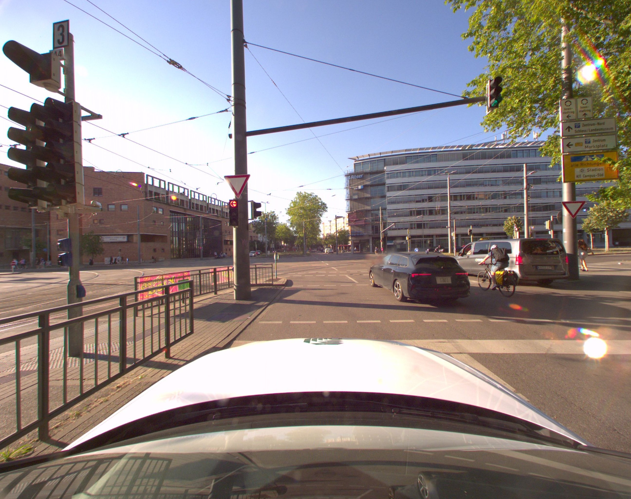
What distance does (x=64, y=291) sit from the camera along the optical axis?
11117 mm

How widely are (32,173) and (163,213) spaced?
66.5m

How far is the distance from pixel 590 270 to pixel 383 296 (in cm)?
1347

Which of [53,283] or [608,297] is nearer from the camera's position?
[608,297]

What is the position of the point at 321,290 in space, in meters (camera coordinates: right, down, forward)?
(0.04, 1.57, 8.87)

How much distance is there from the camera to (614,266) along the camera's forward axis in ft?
46.9

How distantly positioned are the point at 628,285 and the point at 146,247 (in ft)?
224

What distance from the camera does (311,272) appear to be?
16195 mm

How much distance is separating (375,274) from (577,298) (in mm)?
5776

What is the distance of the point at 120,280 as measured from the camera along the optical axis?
50.0 feet

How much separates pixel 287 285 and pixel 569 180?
1290 centimetres

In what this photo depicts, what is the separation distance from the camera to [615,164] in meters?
9.84

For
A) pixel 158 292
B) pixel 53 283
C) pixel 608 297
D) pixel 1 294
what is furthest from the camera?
pixel 53 283

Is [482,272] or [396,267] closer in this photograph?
[396,267]

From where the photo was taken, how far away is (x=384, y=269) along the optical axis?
26.4ft

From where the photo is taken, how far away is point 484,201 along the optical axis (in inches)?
2257

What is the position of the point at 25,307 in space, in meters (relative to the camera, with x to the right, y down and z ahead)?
(-9.66, 1.93, 7.76)

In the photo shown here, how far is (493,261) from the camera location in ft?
25.1

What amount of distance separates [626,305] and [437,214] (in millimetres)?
57583

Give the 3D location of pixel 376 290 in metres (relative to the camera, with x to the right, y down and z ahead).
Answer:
(2.09, 1.53, 8.68)

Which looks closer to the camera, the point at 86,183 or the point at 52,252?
the point at 86,183

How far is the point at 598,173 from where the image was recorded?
9.93m

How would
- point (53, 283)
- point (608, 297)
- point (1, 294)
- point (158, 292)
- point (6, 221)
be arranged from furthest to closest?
point (6, 221) → point (53, 283) → point (1, 294) → point (608, 297) → point (158, 292)
